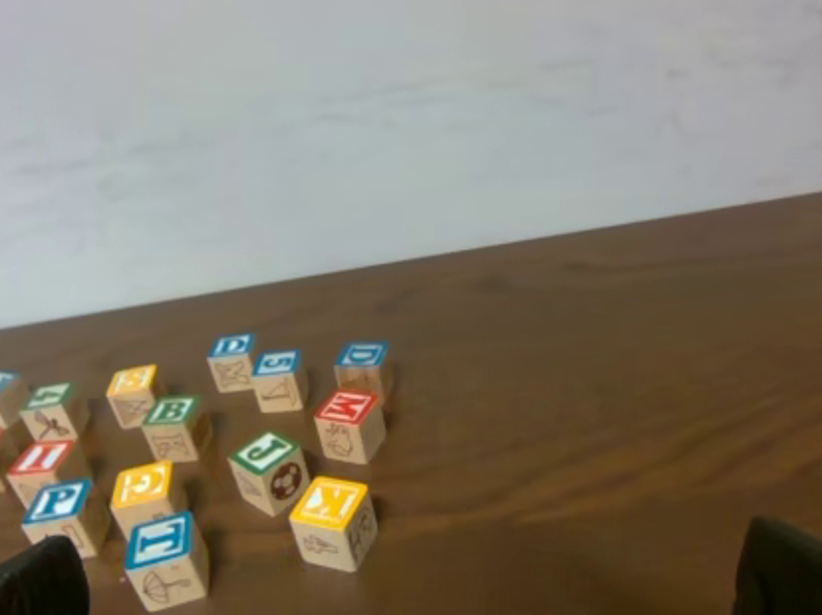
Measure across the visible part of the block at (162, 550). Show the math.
Actual size ≈ 4.0 cm
Endpoints: (154, 522), (179, 604)
Size in pixels = √((179 − 154)² + (604 − 522)²) = 86 px
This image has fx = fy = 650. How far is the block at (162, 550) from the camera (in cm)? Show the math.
Distance = focal length × actual size ÷ size in pixels = 650 × 4.0 ÷ 86 = 30.2 cm
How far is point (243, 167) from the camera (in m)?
0.569
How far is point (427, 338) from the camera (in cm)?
48.8
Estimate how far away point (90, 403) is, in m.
0.481
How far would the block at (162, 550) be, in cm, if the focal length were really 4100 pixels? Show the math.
Distance = focal length × actual size ÷ size in pixels = 4100 × 4.0 ÷ 86 = 190.7 cm
